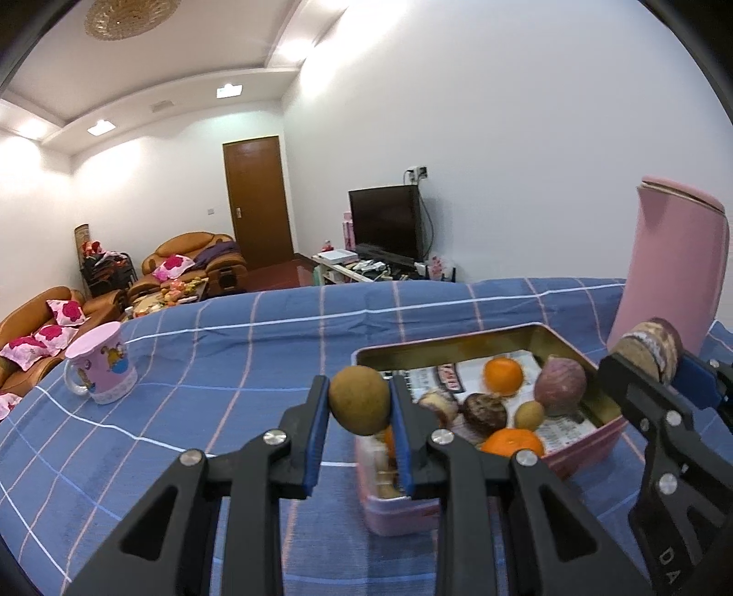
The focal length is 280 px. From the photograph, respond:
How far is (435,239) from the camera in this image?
1.579 m

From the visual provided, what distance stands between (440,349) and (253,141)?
4.541 meters

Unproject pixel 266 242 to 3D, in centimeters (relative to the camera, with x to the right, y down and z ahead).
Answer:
(-143.7, -111.2, 415.1)

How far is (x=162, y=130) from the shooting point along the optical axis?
8.986ft

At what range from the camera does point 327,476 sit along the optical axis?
17.7 cm

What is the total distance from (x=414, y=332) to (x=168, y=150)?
15.000 ft

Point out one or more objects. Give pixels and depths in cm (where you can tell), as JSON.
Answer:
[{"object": "small kiwi", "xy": [529, 415], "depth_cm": 17.3}, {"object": "round brown kiwi", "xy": [361, 399], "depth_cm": 10.2}, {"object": "blue checked cloth", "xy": [206, 367], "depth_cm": 30.9}, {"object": "pink tin box", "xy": [591, 440]}, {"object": "pink cartoon mug", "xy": [103, 369]}, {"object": "purple fruit", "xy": [560, 385], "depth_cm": 16.8}]

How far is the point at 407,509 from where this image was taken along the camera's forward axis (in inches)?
4.38

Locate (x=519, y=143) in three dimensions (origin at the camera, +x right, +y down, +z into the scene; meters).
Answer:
(0.688, -0.725, 0.889)

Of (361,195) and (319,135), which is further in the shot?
(319,135)

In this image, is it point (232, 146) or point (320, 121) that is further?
point (232, 146)

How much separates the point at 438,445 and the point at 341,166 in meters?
2.704

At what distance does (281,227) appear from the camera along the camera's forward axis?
4195mm

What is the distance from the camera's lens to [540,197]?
905 millimetres

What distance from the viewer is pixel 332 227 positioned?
2.944m

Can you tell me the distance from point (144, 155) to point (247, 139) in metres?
1.664

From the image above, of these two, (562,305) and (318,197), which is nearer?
(562,305)

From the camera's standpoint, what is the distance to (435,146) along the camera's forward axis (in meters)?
1.331
